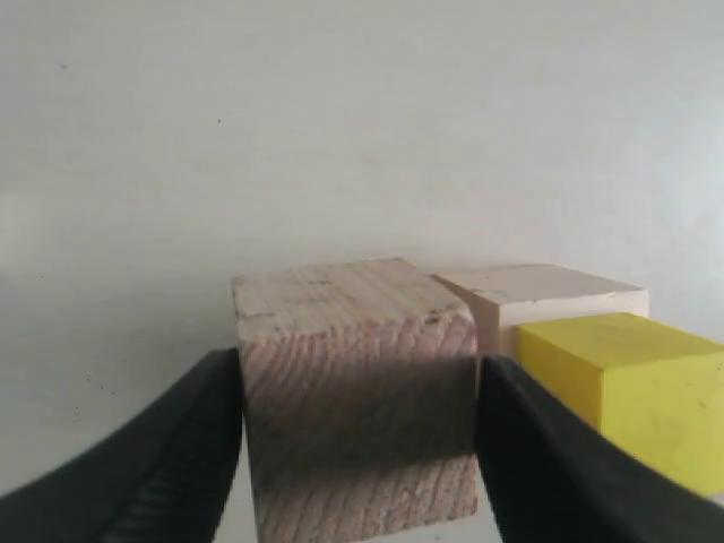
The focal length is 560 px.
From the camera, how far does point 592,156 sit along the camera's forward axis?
34.1cm

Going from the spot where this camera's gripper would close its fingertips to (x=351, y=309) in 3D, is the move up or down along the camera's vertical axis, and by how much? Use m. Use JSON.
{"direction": "up", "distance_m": 0.019}

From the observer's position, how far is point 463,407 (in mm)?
113

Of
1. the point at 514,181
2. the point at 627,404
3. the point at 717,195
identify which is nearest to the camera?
the point at 627,404

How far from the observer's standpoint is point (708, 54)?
1.146 ft

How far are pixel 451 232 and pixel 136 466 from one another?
0.269 meters

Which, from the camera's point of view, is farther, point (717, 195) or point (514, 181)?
point (717, 195)

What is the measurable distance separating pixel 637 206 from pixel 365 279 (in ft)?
0.919

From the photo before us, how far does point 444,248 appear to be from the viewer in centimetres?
32.7

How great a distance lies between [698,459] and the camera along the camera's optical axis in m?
0.216

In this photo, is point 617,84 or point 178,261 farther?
point 617,84

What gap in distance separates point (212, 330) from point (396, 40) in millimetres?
187

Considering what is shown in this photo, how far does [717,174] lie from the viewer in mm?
364

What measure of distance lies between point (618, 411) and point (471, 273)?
13.4 cm

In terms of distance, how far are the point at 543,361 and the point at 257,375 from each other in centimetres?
16.8

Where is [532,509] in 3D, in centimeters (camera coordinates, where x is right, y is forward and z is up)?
(2.7, 8.9, -4.1)

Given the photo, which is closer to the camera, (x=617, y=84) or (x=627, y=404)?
(x=627, y=404)

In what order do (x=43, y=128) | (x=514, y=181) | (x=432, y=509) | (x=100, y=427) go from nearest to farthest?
(x=432, y=509), (x=43, y=128), (x=100, y=427), (x=514, y=181)

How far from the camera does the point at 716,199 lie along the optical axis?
0.366 meters

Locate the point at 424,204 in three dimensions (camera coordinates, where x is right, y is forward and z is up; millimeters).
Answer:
(37, 321, 24)

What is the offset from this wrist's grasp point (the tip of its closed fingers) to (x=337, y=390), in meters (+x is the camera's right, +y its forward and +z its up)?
(-0.006, -0.023, 0.007)

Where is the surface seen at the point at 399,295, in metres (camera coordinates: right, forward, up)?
(0.009, 0.122, -0.011)

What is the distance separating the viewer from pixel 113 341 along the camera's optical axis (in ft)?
0.957

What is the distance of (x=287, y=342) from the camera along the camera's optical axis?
0.101 metres

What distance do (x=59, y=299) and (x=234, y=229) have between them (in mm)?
93

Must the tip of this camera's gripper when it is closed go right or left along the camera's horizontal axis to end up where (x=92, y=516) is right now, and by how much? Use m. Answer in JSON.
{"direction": "left", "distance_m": 0.032}

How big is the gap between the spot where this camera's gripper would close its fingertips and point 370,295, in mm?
21
